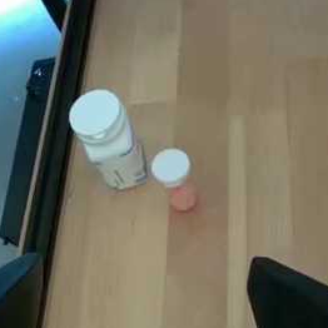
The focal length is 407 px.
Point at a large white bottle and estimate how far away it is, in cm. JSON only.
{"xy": [107, 140], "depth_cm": 29.3}
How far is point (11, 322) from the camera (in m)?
0.08
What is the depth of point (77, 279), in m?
0.34
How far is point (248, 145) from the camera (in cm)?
33.5
